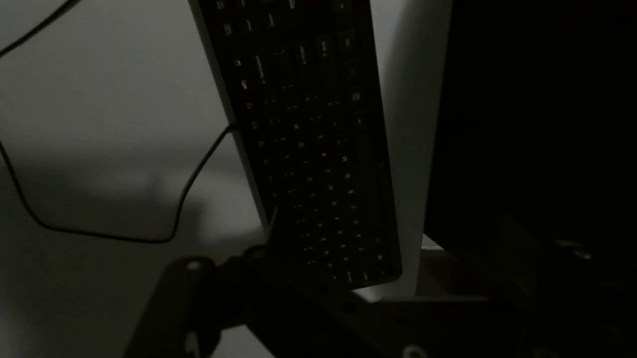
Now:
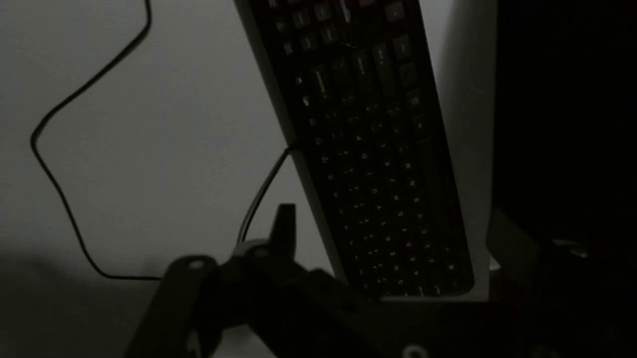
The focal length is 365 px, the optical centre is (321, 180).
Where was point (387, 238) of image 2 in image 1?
[319, 224]
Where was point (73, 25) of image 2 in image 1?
out of view
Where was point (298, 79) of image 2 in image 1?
[237, 62]
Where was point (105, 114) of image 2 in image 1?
[41, 70]
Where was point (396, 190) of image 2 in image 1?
[331, 181]
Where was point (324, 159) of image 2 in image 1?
[261, 143]
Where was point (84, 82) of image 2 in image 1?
[19, 35]
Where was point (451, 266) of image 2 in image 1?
[380, 256]
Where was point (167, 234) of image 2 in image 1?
[107, 195]
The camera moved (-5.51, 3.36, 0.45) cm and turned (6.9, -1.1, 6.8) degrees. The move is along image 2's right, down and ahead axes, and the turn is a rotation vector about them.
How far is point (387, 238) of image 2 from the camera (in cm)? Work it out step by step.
Same point in image 1: (319, 224)
Lens distortion: small
Corrected for the turn = (319, 224) rotated by (-6.9, 1.1, -6.8) degrees = (334, 269)
Shift in x = 334 − 387 = -53 px
Pixels from centre = 334 − 321 = 13 px
Depth = (focal length × move right − pixels from centre × move ahead) ÷ shift = (365 × (-5.51) − 13 × 0.45) ÷ (-53) = (-2011.15 − 5.85) ÷ (-53) = -2017 ÷ (-53) = 38.1 cm
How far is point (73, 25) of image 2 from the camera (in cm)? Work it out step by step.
Same point in image 1: out of view, so can't triangulate
Depth ≈ 32.0 cm
